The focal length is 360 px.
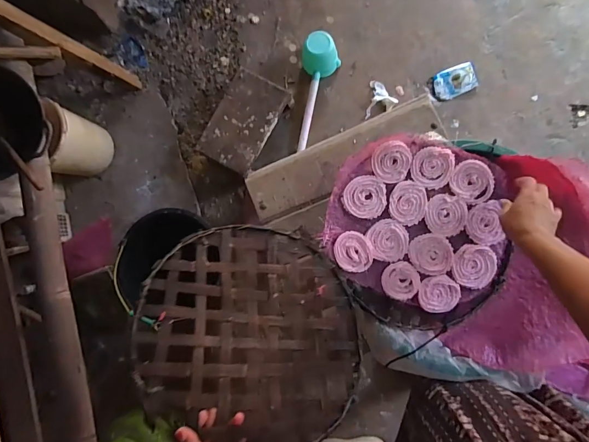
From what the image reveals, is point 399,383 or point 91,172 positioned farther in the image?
point 91,172

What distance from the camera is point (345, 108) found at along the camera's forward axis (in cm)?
125.4

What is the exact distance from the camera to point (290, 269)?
2.106 feet

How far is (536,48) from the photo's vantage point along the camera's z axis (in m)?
1.124

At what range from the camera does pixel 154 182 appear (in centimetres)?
140.1

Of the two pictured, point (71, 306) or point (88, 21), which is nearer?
point (71, 306)

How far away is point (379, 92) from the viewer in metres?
1.211

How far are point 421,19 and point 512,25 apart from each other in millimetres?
288

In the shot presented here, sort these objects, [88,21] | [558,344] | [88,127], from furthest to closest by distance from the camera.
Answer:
[88,21]
[88,127]
[558,344]

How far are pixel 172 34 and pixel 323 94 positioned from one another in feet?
2.108

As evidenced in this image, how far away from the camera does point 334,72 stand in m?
1.242

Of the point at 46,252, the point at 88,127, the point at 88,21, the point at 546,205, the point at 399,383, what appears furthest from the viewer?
the point at 88,21

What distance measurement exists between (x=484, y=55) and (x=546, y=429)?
111.0 centimetres

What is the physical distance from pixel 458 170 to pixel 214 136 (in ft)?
2.724

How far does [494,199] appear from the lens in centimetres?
66.9

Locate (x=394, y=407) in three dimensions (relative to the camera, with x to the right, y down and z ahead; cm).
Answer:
(33.0, 61.2, 116.8)

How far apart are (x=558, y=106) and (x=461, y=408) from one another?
1040 mm

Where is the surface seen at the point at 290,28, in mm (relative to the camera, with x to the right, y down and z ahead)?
(-12, -695, 1312)

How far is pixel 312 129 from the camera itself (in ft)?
4.143

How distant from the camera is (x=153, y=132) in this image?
141.6 centimetres

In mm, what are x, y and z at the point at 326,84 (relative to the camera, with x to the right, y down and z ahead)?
(116, -480, 1271)

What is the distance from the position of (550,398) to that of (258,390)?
49.7cm

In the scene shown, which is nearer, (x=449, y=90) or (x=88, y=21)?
(x=449, y=90)
